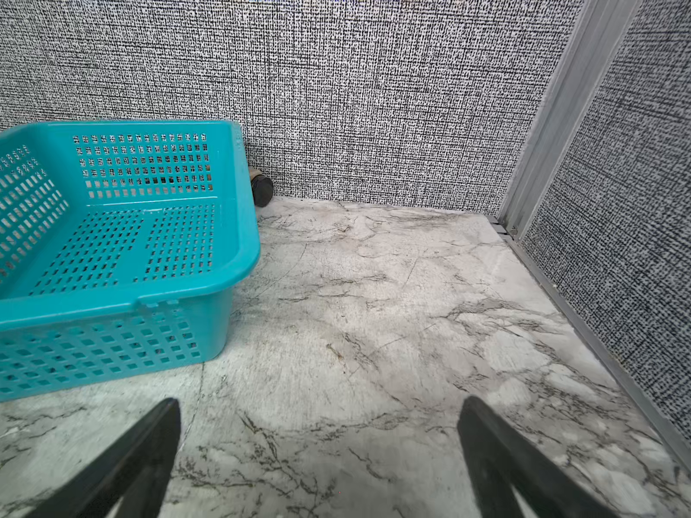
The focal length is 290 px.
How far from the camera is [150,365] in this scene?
0.652 ft

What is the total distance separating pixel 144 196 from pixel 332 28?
33.1 centimetres

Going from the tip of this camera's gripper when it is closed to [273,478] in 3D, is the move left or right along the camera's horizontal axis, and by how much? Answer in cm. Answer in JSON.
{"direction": "left", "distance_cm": 3.6}

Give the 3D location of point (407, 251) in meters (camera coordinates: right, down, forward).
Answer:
(0.077, -0.010, 0.377)

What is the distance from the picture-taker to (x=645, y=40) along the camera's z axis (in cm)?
32.2

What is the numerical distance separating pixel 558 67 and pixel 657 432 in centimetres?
38.6

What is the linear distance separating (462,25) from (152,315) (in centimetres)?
44.7

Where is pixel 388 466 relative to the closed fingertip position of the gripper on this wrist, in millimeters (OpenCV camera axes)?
(33, 72, 89)

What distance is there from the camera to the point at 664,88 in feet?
0.999

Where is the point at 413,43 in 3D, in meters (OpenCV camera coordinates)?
(0.086, -0.259, 0.374)

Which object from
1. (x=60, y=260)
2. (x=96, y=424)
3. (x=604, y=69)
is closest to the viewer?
(x=96, y=424)

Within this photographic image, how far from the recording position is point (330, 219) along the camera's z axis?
42.5 centimetres

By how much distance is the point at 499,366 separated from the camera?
254 millimetres

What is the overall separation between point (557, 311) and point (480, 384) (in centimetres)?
13.8

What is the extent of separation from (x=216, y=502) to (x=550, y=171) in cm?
51.3

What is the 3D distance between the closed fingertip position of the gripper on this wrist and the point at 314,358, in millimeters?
146

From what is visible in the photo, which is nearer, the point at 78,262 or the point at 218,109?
the point at 78,262

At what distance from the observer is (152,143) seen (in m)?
0.351

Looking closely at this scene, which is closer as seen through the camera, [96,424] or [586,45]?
[96,424]

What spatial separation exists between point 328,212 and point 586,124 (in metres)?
0.345

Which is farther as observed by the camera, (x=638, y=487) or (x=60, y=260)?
(x=60, y=260)

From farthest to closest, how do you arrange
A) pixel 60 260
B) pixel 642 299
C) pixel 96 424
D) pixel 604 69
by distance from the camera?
pixel 604 69
pixel 642 299
pixel 60 260
pixel 96 424

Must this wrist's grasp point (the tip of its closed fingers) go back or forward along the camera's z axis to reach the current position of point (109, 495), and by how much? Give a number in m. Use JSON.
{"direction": "back", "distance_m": 0.034}

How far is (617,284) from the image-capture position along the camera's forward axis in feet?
1.109

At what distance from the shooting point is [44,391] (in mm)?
184

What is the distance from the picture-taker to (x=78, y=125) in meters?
0.321

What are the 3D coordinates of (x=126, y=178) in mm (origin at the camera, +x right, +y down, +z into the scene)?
(-296, -102, 365)
